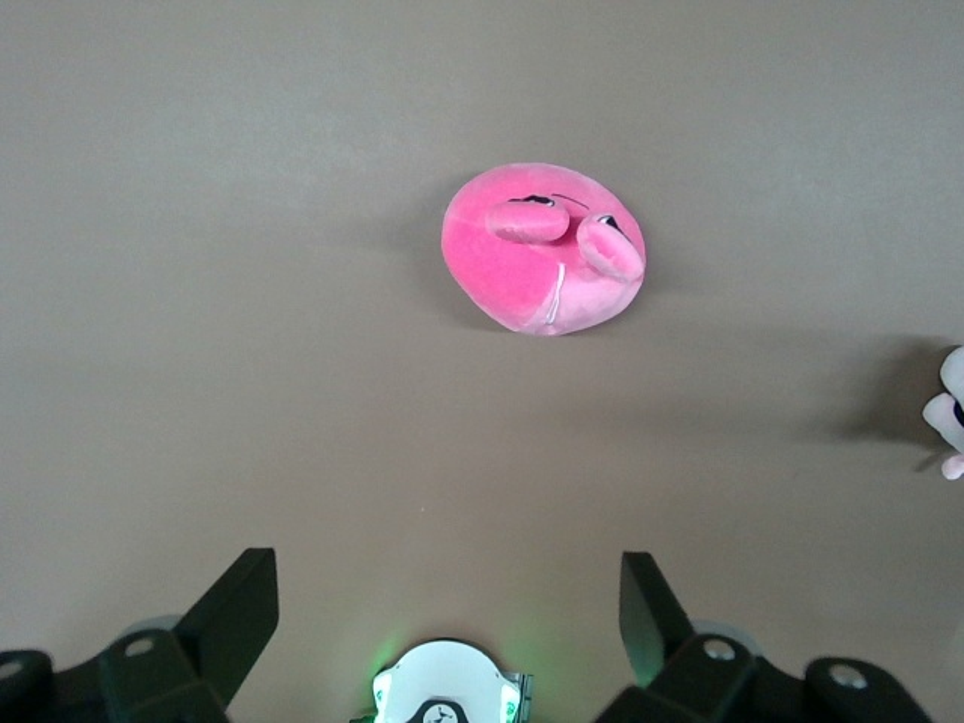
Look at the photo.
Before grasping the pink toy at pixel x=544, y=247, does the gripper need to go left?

no

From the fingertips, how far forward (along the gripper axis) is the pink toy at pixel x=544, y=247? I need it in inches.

Still 12.2 in.

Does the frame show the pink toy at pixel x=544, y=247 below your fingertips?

No.

